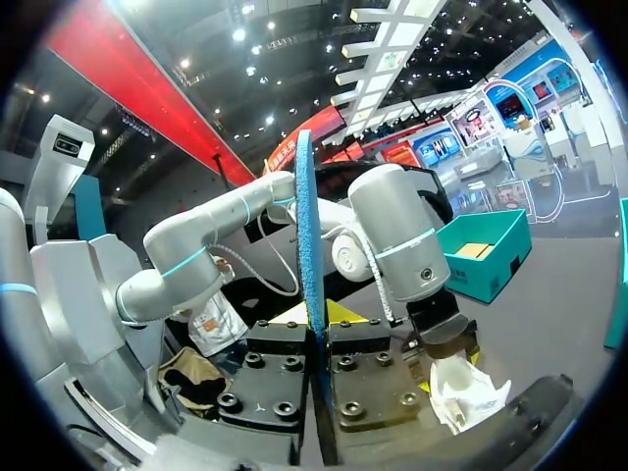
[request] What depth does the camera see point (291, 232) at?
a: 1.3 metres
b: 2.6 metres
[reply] b
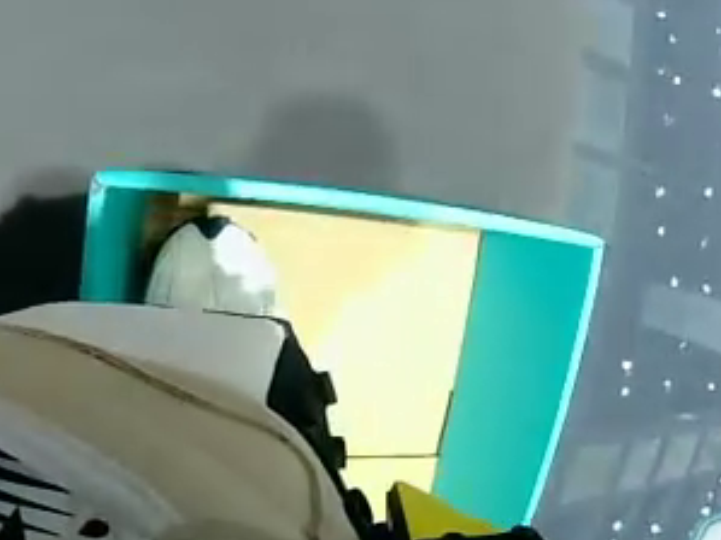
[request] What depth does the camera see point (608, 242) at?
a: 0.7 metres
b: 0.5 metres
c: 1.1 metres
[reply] b
